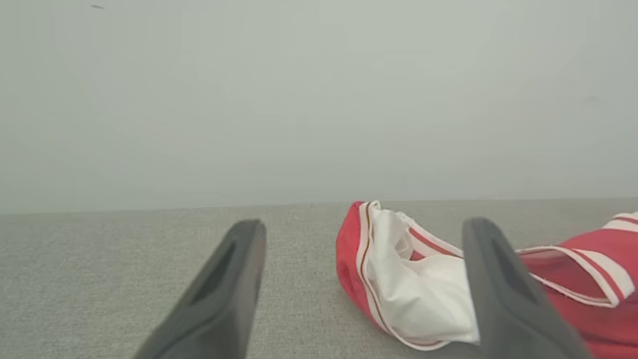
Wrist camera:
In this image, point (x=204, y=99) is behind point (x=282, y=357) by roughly 0.350 metres.
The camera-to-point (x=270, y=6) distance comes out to 0.605 metres.
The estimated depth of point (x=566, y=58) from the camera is 0.667 metres.
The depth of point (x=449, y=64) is 0.653 metres.
